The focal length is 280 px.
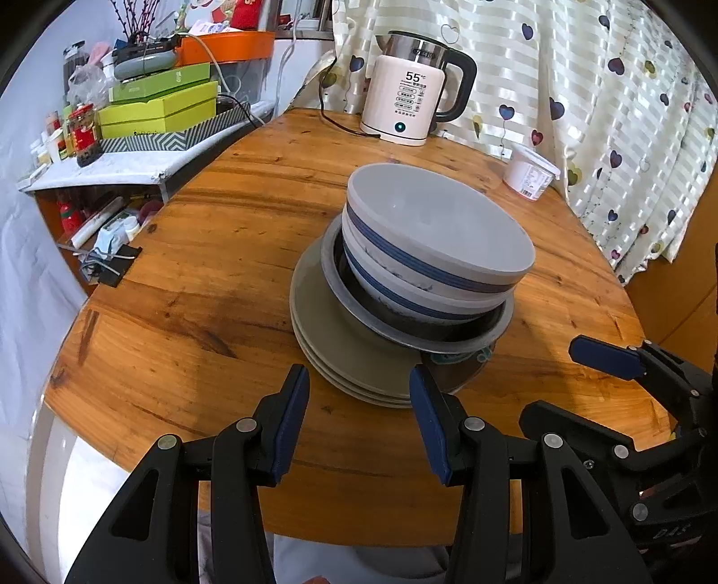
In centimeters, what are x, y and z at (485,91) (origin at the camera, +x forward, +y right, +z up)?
(51.0, 34.0, 55.1)

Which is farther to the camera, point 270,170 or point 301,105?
point 301,105

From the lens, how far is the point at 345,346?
0.509ft

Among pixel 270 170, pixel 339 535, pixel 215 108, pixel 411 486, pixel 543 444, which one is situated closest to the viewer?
pixel 543 444

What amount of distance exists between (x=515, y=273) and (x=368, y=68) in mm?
674

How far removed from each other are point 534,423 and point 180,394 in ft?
0.653

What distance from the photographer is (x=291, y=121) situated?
1.578ft

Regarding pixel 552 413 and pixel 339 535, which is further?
pixel 339 535

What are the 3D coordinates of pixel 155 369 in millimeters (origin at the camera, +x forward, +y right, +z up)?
(151, -140, -48)

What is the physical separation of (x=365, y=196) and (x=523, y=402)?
0.198 metres

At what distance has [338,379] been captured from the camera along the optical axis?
151 mm

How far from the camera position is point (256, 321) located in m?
0.191

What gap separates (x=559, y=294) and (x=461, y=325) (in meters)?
0.250

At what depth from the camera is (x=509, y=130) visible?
577mm

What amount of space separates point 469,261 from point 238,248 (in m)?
0.202

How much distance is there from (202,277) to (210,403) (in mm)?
109

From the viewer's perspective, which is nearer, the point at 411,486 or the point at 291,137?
the point at 411,486

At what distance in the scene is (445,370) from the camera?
158 millimetres

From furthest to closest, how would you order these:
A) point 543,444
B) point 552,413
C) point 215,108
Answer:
point 215,108 → point 552,413 → point 543,444

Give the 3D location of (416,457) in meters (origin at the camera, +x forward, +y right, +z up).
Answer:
(0.152, 0.038, -0.099)

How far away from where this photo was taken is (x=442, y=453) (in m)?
0.070

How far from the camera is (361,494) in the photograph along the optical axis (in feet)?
0.437

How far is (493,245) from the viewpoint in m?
0.127
